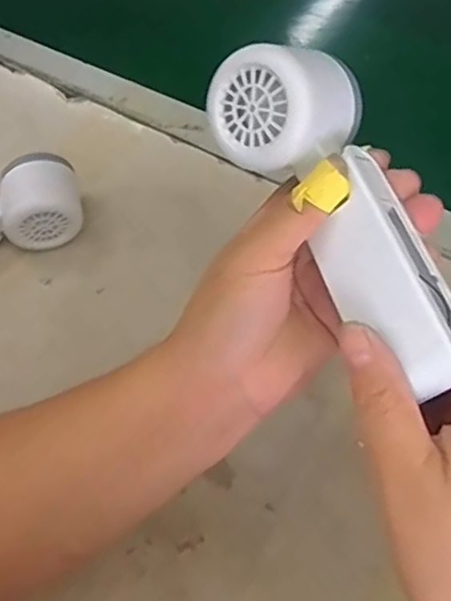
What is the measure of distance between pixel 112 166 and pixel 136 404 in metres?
0.283

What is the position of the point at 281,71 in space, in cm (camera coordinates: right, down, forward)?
(2.5, -10.0, 26.2)

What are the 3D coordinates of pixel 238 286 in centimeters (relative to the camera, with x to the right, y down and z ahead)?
(0.5, -0.8, 27.5)

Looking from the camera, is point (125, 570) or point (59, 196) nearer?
point (125, 570)

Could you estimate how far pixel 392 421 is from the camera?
243 mm

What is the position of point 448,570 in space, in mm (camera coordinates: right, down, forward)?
(73, 85, 235)

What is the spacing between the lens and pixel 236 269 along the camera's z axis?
27.7cm

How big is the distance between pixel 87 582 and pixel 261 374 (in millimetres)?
170

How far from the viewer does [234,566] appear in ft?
1.246

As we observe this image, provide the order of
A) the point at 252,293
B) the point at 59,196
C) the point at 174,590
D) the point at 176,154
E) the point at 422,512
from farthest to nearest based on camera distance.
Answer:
the point at 176,154 > the point at 59,196 > the point at 174,590 > the point at 252,293 > the point at 422,512

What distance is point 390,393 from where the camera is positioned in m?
0.244

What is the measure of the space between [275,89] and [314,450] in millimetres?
224

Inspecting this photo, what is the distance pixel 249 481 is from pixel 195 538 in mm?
43

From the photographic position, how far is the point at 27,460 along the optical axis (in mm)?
305

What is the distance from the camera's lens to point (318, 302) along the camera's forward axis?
0.305 m

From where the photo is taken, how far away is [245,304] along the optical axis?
0.275 meters

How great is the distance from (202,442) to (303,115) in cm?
15.2

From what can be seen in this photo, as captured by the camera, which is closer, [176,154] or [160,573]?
[160,573]

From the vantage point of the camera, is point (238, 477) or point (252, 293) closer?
point (252, 293)

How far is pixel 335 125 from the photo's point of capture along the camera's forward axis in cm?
28.0

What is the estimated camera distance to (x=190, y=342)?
0.929 ft

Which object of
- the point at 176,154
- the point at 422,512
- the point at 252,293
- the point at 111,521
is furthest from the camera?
the point at 176,154

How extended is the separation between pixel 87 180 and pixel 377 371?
34.1cm
